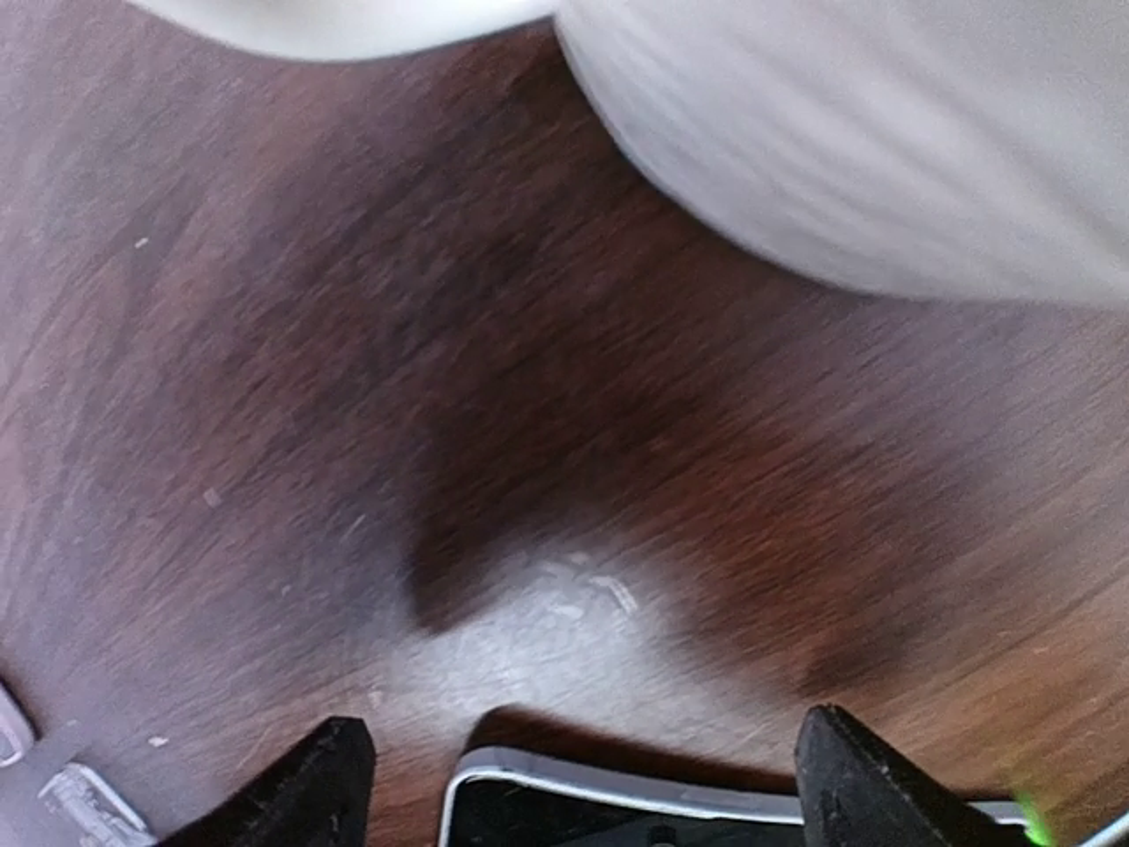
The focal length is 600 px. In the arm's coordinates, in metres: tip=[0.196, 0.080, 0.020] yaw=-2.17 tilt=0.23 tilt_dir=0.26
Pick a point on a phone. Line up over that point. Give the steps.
Phone: pixel (512, 794)
Going straight down, the gripper lands at: (596, 687)
Error right in the picture ≈ -0.016 m
Error up in the picture ≈ -0.024 m
Picture right, in the arm's axes = (cos(yaw), sin(yaw)) = (cos(-2.17), sin(-2.17)) = (-0.564, -0.826)
Picture up, in the arm's axes = (-sin(yaw), cos(yaw)) = (0.826, -0.564)
Move = error right × picture right + error up × picture up = -0.016 × (-0.564, -0.826) + (-0.024) × (0.826, -0.564) = (-0.011, 0.027) m
New position = tip + move = (0.196, 0.080) + (-0.011, 0.027) = (0.185, 0.107) m
Distance to move = √((-0.011)² + 0.027²) = 0.029 m
Lined up before moving (within 0.02 m)? 0.029 ≥ 0.02, so no
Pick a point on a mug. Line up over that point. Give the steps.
Mug: pixel (907, 149)
Going straight down, the gripper lands at: (596, 687)
Error right in the picture ≈ 0.047 m
Error up in the picture ≈ 0.095 m
Picture right, in the arm's axes = (cos(yaw), sin(yaw)) = (cos(-2.17), sin(-2.17)) = (-0.564, -0.826)
Picture up, in the arm's axes = (-sin(yaw), cos(yaw)) = (0.826, -0.564)
Move = error right × picture right + error up × picture up = 0.047 × (-0.564, -0.826) + 0.095 × (0.826, -0.564) = (0.052, -0.092) m
New position = tip + move = (0.196, 0.080) + (0.052, -0.092) = (0.248, -0.012) m
Distance to move = √(0.052² + (-0.092)²) = 0.106 m
Lined up before moving (within 0.02 m)? 0.106 ≥ 0.02, so no
